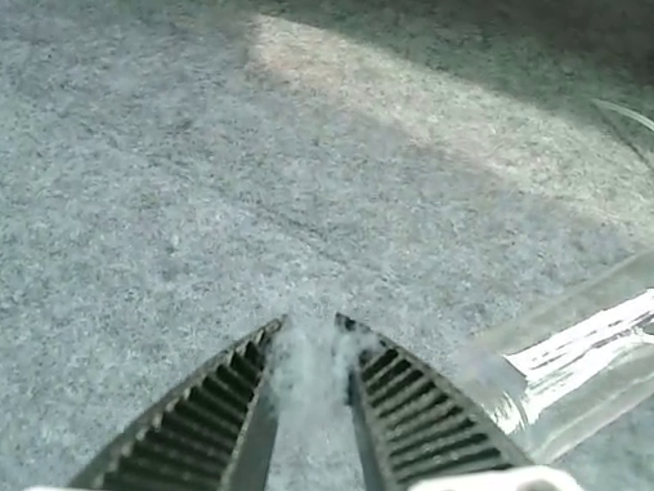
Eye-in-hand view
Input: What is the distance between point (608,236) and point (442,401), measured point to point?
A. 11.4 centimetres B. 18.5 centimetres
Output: B
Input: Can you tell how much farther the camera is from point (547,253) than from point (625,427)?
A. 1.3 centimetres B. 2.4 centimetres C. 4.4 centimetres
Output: C
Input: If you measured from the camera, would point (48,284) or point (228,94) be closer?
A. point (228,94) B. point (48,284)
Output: B
